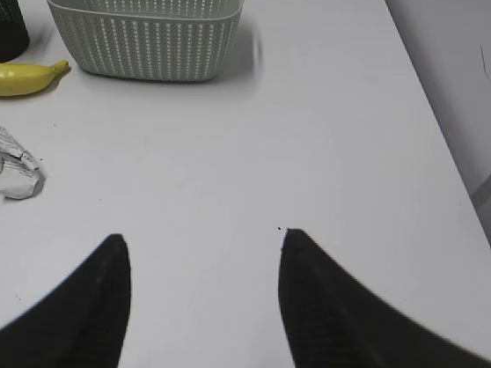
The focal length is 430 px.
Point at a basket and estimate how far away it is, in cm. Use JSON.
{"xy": [135, 29], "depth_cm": 42.9}
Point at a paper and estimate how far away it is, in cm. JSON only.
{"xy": [17, 182], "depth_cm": 39.9}
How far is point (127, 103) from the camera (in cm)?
47.2
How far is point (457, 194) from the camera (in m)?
0.416
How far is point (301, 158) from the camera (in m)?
0.434
